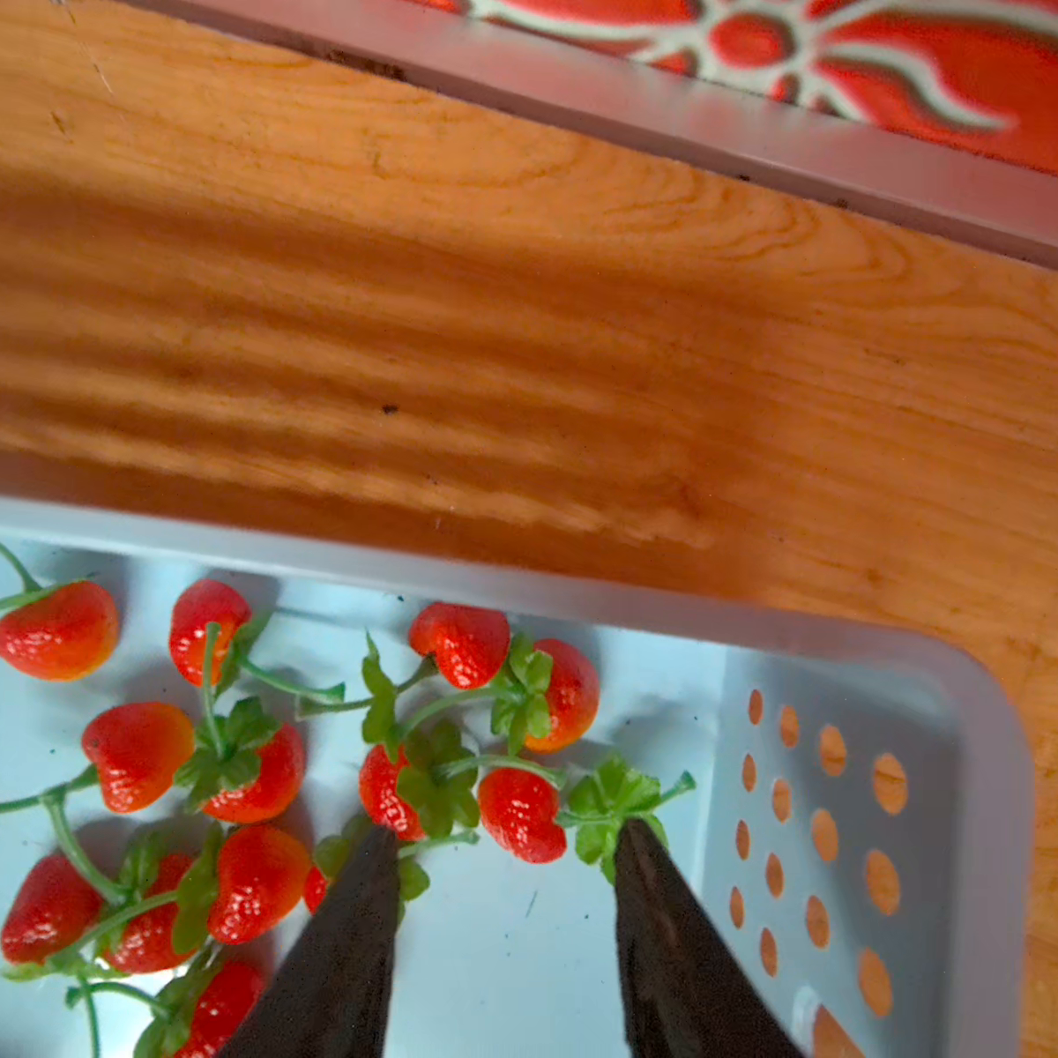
What would you say the width of the carried berry near (x=518, y=799) is?
Answer: 2.1 centimeters.
